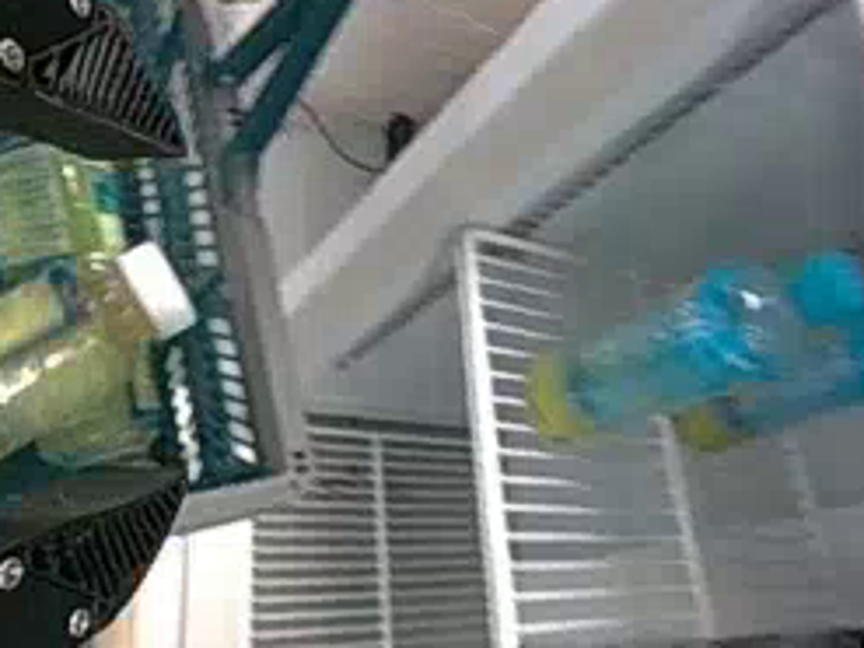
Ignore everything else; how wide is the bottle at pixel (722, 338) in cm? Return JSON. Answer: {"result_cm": 5.1}
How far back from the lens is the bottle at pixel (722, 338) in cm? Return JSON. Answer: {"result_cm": 37.6}
